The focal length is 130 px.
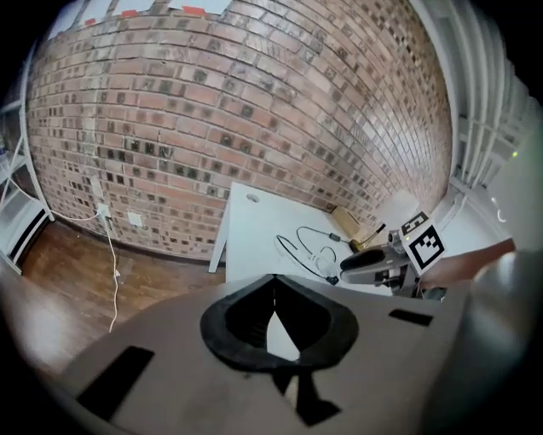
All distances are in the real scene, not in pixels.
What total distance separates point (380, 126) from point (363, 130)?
139 millimetres

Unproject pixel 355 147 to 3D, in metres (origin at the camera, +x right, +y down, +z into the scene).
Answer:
(0.441, -0.361, 0.548)

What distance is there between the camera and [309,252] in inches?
16.83

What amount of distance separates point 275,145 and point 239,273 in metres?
0.479

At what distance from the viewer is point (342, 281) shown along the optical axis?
0.381 metres

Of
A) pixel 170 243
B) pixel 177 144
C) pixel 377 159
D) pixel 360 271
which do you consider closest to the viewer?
pixel 360 271

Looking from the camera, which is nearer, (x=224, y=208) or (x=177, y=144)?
(x=177, y=144)

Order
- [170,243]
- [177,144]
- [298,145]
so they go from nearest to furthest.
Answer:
[177,144], [298,145], [170,243]

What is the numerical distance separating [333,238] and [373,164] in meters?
0.554

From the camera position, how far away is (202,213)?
624 mm

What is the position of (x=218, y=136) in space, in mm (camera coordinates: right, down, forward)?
(-198, -304, 412)

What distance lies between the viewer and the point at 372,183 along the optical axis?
0.747 meters

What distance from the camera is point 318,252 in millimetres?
453

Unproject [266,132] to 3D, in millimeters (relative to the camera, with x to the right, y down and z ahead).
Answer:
(-20, -328, 441)

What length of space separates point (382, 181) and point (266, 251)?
3.249ft

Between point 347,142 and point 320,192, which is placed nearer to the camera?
point 347,142

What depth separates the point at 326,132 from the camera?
477 mm

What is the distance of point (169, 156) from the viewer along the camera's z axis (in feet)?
1.328

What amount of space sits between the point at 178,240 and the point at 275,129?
82.0 centimetres

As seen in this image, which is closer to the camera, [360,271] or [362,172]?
[360,271]

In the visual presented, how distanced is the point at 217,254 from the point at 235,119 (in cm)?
76.0

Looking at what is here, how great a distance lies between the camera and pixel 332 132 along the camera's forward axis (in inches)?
18.88

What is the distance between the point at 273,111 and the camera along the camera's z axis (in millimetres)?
390
